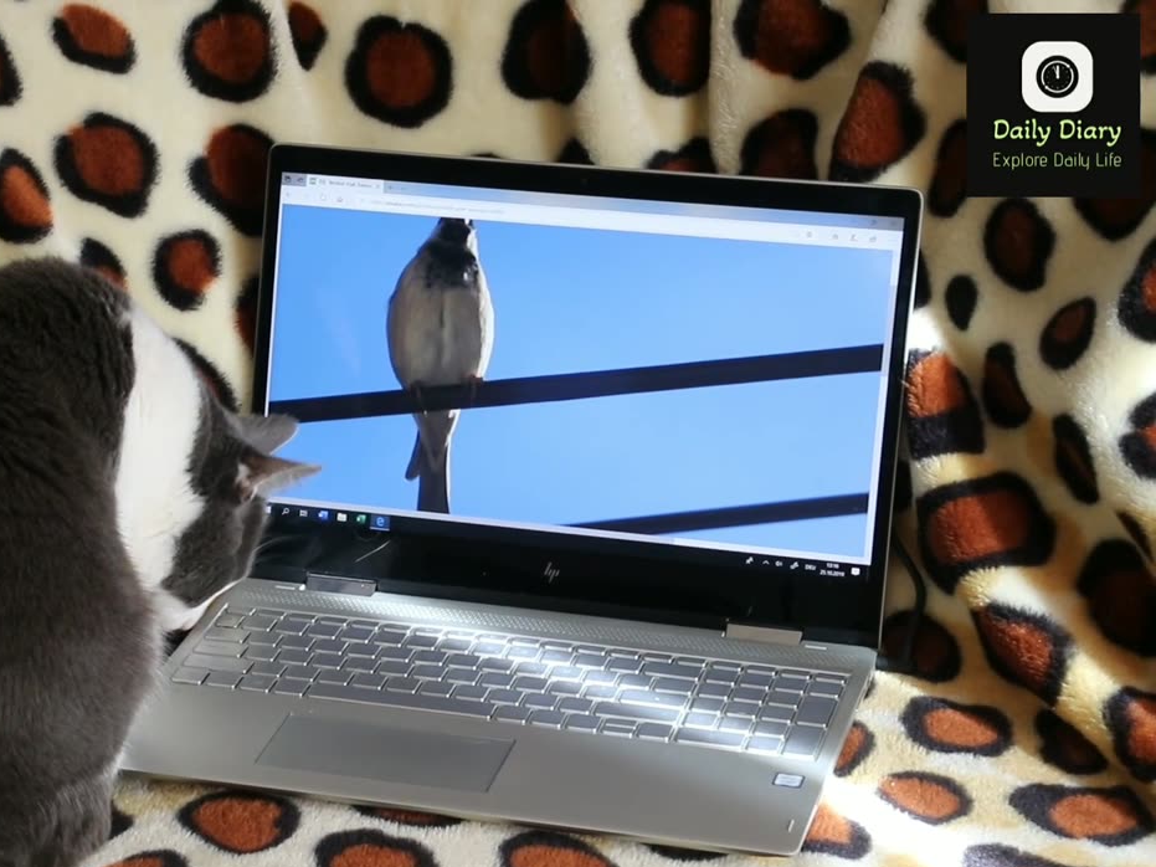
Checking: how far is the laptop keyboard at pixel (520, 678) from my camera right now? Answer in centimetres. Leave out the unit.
131.3
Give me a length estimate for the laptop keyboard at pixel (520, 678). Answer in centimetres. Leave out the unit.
33.3
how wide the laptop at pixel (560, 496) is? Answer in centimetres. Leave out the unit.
42.8
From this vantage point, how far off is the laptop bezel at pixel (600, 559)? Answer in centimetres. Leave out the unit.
137.2
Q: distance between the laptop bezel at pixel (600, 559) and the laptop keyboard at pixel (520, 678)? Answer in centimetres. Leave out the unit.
9.6
